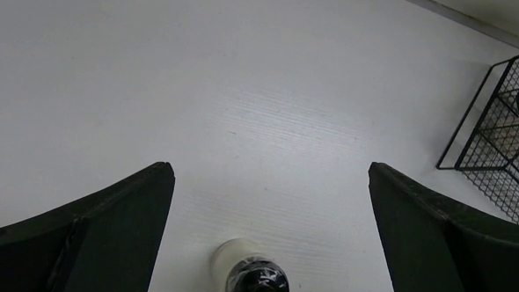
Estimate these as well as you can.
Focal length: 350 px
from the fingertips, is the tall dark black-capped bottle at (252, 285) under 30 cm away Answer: yes
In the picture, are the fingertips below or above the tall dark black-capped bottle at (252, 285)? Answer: above
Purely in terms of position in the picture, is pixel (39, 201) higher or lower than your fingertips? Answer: lower
